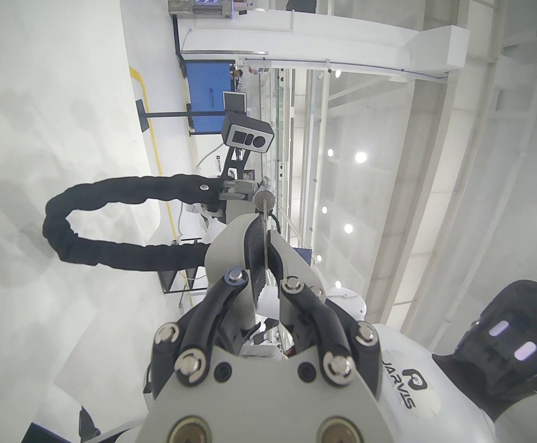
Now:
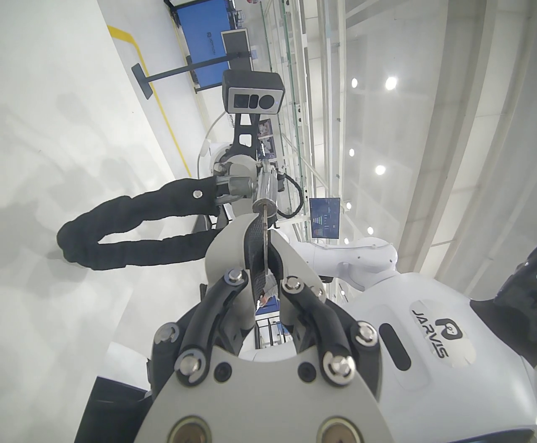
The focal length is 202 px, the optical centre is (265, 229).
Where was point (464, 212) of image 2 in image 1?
[422, 275]
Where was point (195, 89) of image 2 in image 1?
[190, 133]
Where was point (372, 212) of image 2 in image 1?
[340, 267]
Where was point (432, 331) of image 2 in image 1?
[399, 381]
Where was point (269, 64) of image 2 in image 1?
hidden
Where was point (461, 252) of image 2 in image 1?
[421, 313]
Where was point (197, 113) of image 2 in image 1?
[187, 153]
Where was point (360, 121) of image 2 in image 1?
[333, 184]
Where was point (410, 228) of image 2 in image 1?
[374, 286]
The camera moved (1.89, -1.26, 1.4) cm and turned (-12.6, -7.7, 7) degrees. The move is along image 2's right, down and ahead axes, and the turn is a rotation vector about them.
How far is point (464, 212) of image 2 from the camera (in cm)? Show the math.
Same point in image 1: (422, 275)
Lens distortion: too large to triangulate
Depth by eye ≈ 379.8 cm
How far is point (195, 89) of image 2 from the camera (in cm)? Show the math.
Same point in image 1: (190, 133)
Lens distortion: small
Corrected for the turn = (190, 133) rotated by (12.6, 7.7, -7) degrees = (197, 87)
Shift in x = 197 − 195 = 2 px, too small to triangulate
Depth by eye ≈ 347.1 cm
